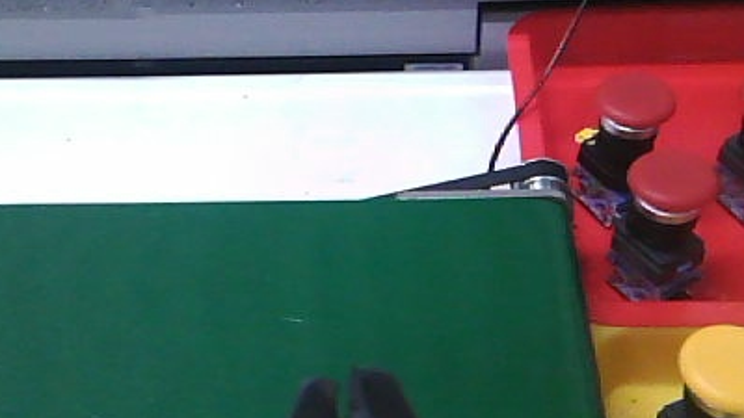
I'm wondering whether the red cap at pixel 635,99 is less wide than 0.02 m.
No.
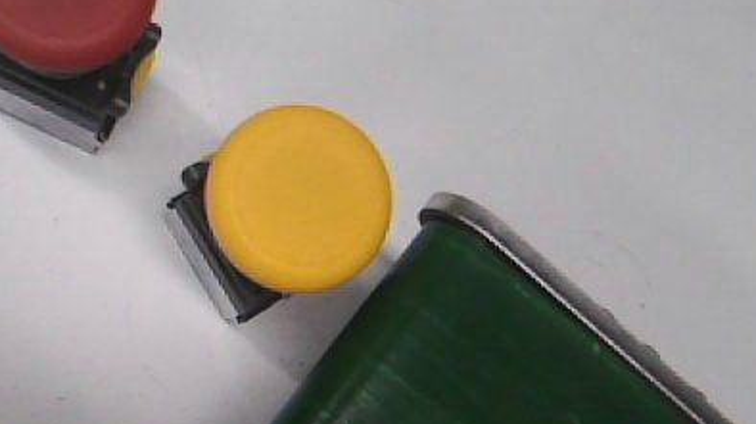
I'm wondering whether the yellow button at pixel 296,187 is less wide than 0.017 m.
No.
